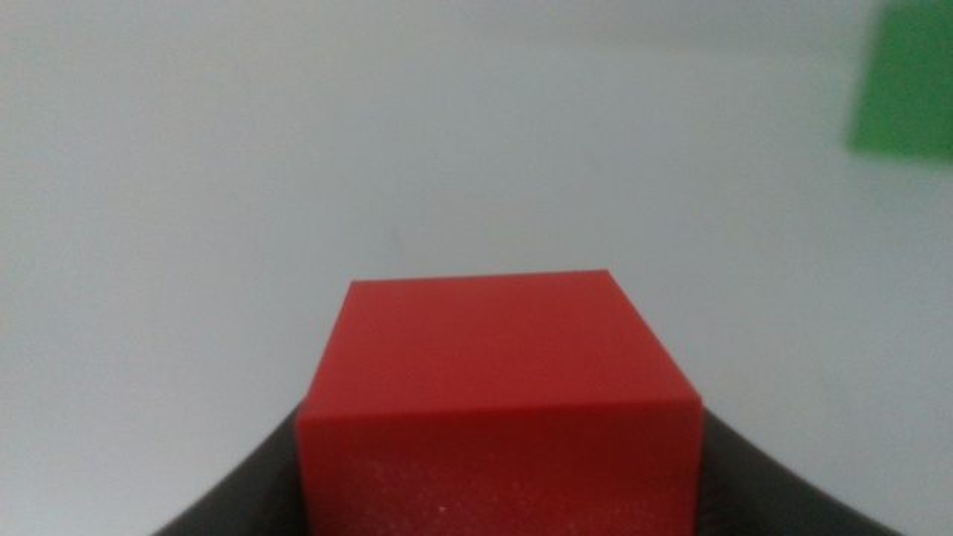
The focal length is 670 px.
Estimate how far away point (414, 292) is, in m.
0.132
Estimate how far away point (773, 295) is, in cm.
23.9
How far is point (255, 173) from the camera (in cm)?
23.1
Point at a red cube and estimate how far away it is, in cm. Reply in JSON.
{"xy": [501, 411], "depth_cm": 8.5}
